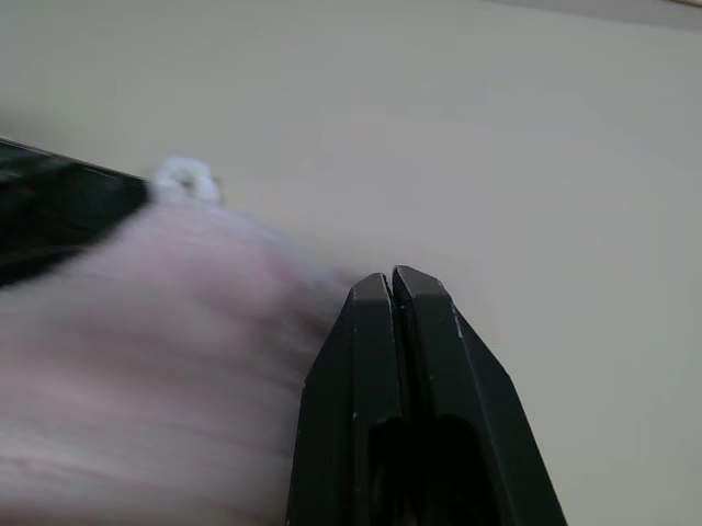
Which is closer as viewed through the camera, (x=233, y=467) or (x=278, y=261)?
(x=233, y=467)

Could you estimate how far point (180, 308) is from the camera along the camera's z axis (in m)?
0.092

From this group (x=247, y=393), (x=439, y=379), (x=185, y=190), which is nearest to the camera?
(x=439, y=379)

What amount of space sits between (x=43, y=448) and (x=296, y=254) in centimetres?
5.9

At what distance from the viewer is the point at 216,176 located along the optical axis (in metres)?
0.124

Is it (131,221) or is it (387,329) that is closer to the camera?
(387,329)

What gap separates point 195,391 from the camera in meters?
0.081

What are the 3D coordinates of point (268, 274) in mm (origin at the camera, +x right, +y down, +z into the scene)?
(-18, 3, 98)

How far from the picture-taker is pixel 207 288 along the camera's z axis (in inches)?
3.74

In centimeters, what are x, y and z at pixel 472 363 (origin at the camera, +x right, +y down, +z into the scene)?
(1.9, 1.5, 6.4)

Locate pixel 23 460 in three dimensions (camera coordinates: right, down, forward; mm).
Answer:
(-52, 32, 68)

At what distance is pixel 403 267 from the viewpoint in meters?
0.087

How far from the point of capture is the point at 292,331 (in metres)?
0.091

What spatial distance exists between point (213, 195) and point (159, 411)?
60 mm

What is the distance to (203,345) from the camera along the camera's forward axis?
3.45 inches

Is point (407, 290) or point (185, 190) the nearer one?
point (407, 290)

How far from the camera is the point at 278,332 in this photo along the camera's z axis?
0.091 meters

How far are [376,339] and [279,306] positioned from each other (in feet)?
0.108

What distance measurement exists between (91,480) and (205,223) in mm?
59

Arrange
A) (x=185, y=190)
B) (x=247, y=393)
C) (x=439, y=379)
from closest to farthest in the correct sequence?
(x=439, y=379) < (x=247, y=393) < (x=185, y=190)

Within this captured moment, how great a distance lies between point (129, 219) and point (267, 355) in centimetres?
4.8

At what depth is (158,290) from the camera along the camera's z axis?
9.3 cm

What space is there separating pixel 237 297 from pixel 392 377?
46 mm
